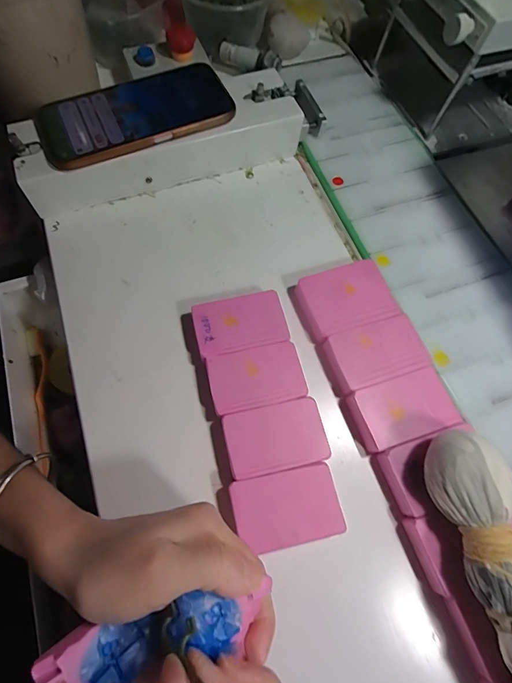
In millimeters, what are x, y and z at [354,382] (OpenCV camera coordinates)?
(71, 30, 277)

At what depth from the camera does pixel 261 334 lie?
283 millimetres

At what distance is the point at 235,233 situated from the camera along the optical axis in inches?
13.34

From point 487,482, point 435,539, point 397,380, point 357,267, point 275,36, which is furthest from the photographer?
point 275,36

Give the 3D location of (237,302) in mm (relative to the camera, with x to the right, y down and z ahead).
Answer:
(-15, -32, 292)

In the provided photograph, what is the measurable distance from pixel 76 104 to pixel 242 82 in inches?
6.08

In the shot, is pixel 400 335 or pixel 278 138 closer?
pixel 400 335

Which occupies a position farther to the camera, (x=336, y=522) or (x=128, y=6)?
(x=128, y=6)

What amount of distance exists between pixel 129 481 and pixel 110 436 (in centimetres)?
3.6

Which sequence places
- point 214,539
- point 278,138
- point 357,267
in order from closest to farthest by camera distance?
point 214,539 → point 357,267 → point 278,138

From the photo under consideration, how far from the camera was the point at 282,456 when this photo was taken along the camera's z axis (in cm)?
25.3

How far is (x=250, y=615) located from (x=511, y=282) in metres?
0.327

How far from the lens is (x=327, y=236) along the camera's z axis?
0.346m

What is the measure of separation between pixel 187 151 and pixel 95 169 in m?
0.082

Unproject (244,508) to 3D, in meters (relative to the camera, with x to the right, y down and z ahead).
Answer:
(-0.008, 0.106, 0.239)

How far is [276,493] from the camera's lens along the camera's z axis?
0.802 feet

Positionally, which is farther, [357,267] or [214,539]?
[357,267]

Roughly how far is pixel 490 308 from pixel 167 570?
1.014ft

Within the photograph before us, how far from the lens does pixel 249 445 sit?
253 millimetres

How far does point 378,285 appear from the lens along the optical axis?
12.10 inches

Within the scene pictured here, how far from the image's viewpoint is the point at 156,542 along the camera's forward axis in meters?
0.172

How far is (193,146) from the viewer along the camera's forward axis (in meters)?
0.324

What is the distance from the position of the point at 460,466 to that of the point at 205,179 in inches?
12.38
